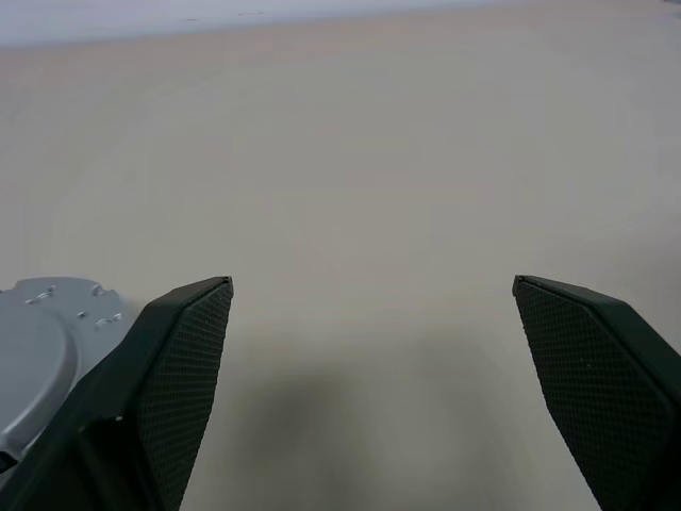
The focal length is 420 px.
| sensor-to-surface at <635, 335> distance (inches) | 2.6 |
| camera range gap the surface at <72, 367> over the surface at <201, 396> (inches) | 1.3 |
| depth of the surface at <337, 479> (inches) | 3.8 |
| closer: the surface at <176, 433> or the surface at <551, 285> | surface at <176, 433> |
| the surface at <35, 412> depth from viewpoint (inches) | 4.0 |
